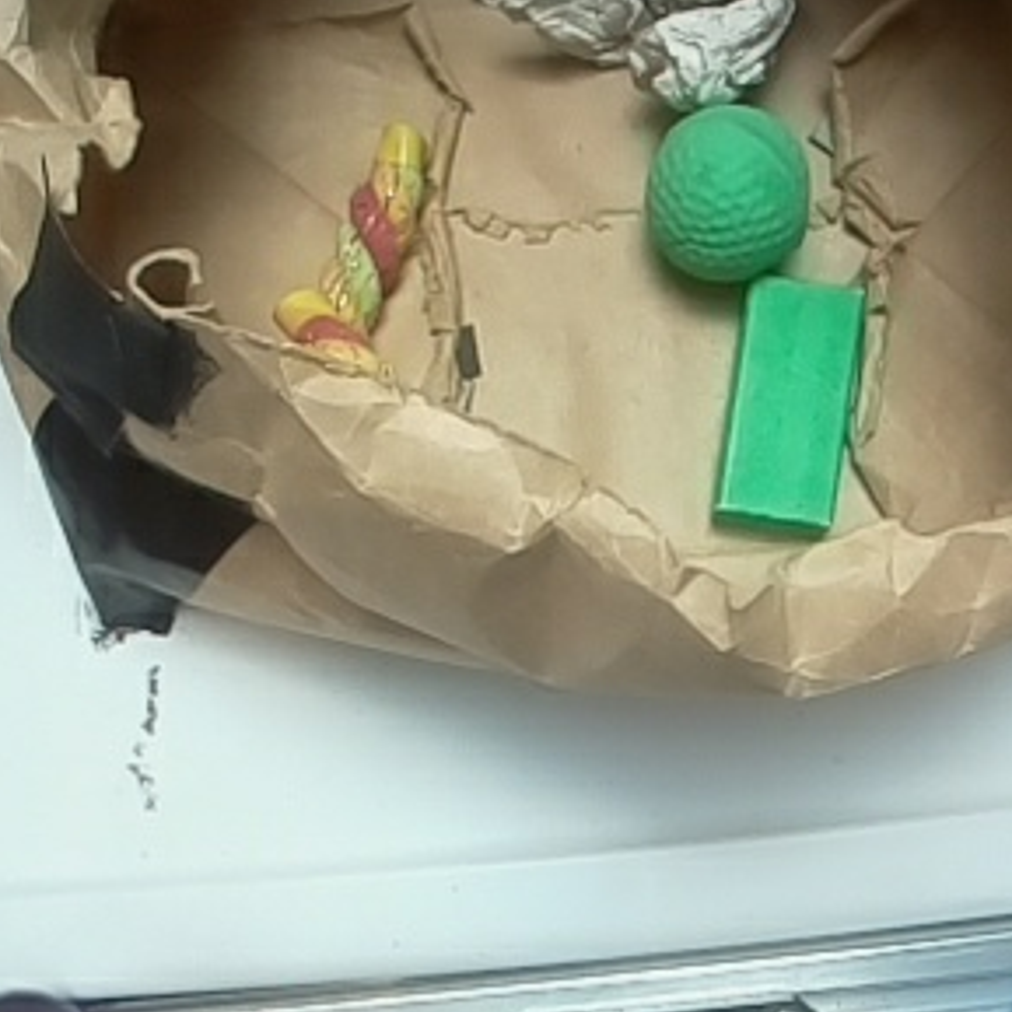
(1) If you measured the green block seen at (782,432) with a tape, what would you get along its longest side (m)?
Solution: 0.062m
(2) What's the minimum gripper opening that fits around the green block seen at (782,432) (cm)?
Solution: 2.9cm
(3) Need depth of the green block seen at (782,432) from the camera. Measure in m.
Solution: 0.288m
